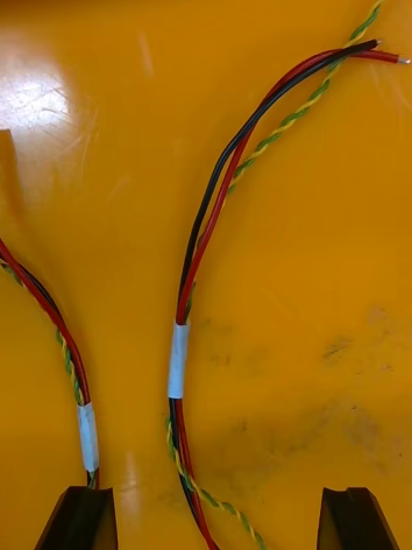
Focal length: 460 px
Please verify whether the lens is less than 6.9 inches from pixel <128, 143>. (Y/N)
Y
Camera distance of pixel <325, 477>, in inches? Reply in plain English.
Roughly 5.7 inches.
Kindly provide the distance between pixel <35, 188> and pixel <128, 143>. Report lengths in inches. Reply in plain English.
I'd say 1.1 inches.
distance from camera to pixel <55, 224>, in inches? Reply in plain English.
It's 5.1 inches away.
